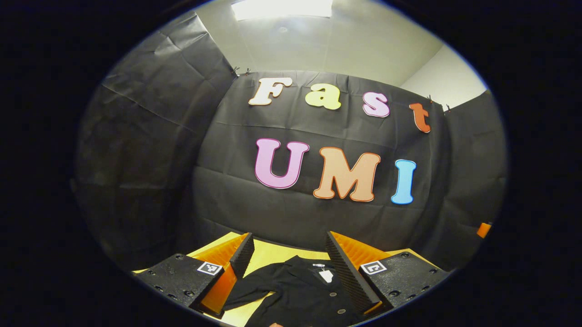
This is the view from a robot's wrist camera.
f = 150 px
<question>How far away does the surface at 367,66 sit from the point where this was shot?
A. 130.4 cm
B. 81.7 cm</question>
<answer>B</answer>
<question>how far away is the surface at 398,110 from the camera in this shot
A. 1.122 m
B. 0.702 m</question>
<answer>B</answer>
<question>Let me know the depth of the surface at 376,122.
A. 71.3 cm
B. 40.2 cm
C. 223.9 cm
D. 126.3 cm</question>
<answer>A</answer>
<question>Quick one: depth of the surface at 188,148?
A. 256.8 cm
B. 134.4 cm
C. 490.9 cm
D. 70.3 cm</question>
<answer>D</answer>
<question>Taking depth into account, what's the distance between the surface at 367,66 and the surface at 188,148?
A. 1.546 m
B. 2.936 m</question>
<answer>A</answer>
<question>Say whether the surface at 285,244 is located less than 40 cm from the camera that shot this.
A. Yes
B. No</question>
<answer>B</answer>
